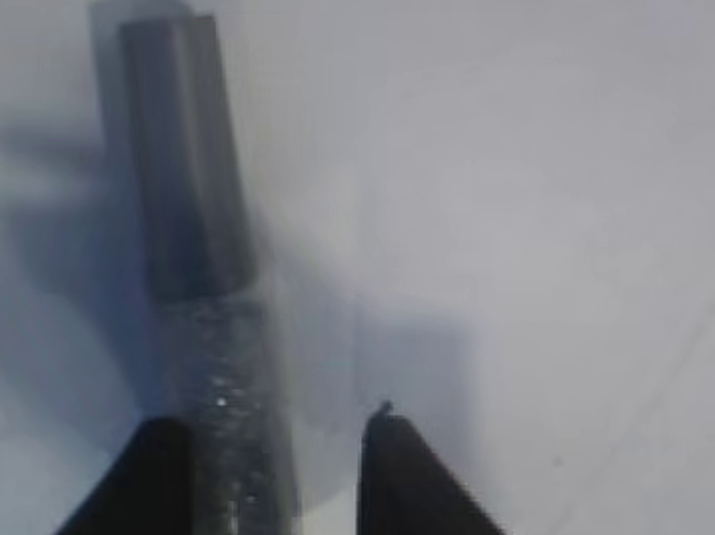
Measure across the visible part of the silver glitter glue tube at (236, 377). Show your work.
Real size: about 1.3 cm
Opposite edges: (170, 387), (273, 373)
Size in the image = sqrt((273 - 170)^2 + (387 - 373)^2) = 104 px
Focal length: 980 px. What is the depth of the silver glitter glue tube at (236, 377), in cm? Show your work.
Depth = focal length * real size / size in the image = 980 * 1.3 / 104 = 12.2 cm
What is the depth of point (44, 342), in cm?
12.5
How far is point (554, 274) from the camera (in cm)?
13.1
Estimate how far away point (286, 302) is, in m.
0.13
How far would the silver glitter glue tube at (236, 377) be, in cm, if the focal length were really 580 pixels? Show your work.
Depth = focal length * real size / size in the image = 580 * 1.3 / 104 = 7.2 cm
